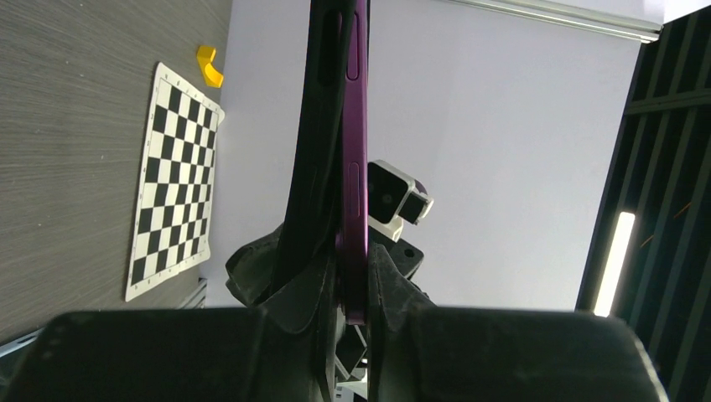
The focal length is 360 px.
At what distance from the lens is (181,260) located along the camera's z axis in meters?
0.682

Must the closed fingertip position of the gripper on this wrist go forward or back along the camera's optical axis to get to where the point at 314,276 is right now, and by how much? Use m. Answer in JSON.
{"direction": "back", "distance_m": 0.051}

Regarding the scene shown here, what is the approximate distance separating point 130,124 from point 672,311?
8.056 feet

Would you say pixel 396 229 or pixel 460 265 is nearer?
pixel 396 229

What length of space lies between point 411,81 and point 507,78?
22.3 centimetres

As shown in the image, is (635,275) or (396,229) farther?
(635,275)

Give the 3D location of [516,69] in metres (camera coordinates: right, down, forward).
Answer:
(0.367, -0.304, 0.822)

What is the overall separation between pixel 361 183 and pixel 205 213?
742 mm

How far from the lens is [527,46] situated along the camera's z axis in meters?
0.816

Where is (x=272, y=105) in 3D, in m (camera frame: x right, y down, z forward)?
(-0.186, -0.216, 0.807)

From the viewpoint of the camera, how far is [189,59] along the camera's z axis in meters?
0.585

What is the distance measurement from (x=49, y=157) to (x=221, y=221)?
0.517 m

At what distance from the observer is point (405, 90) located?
81.7cm

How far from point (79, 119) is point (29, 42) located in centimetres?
8.3

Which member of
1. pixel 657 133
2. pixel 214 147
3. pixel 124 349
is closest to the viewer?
pixel 124 349

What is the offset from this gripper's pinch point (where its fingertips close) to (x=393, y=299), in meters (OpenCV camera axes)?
(0.012, 0.004, -0.067)

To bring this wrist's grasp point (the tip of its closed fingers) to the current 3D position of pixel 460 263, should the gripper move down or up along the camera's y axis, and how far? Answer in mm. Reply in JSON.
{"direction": "down", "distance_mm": 132}

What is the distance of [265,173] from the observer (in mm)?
828

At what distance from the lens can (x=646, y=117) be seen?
2186 mm

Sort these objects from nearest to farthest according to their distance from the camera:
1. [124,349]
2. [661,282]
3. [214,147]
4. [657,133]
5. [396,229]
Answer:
[124,349], [396,229], [214,147], [661,282], [657,133]

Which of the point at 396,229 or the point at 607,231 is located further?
the point at 607,231

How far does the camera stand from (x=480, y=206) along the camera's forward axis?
2.834 feet

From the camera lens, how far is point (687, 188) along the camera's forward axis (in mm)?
1927

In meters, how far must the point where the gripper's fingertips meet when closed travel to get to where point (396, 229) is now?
0.152

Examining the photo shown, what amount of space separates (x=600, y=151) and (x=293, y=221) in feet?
3.167

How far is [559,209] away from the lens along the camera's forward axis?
2.872 feet

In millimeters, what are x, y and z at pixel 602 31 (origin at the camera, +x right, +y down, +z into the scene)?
(559, -386, 810)
